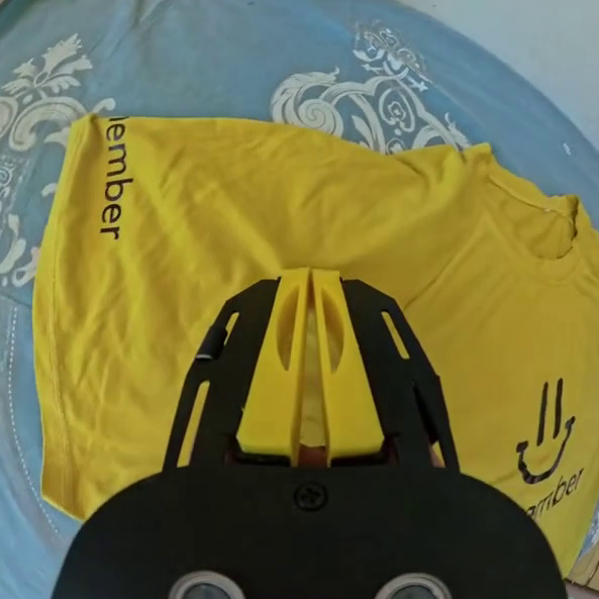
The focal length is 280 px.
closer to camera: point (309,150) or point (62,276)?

Should be point (62,276).

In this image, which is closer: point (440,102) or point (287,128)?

The closer one is point (287,128).

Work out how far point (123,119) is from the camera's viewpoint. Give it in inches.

About 7.0in from the camera.

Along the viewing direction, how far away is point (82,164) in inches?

About 6.6in.

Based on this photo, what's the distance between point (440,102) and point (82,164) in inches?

Estimated: 15.2in.

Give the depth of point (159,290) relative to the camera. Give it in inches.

Point (159,290) sits about 7.2in away.

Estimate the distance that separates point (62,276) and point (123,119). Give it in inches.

~5.3in

